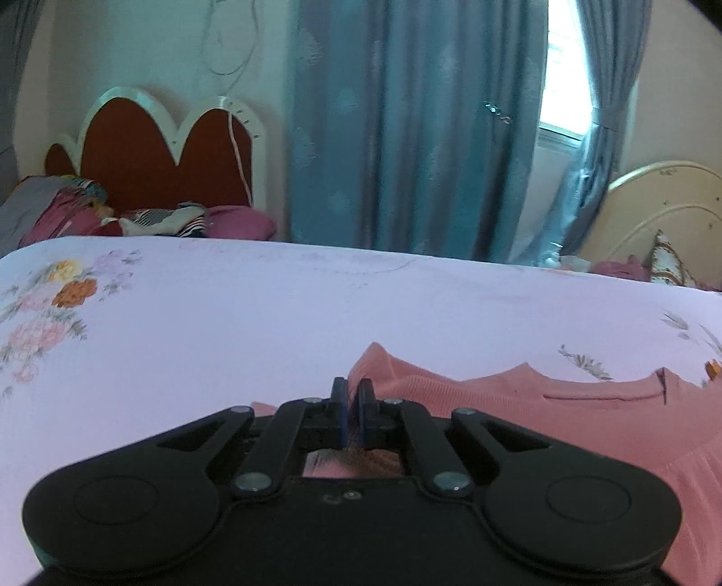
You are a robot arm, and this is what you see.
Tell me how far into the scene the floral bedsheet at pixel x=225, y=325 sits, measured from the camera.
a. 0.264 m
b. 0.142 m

a.

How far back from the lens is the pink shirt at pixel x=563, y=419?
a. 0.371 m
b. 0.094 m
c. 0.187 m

c.

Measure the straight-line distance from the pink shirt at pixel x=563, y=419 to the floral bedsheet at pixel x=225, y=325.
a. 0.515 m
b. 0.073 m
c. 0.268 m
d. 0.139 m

c.

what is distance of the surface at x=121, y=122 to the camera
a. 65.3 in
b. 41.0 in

b.

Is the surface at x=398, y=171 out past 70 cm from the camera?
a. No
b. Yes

b.

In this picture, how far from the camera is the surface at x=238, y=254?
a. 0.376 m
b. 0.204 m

a.

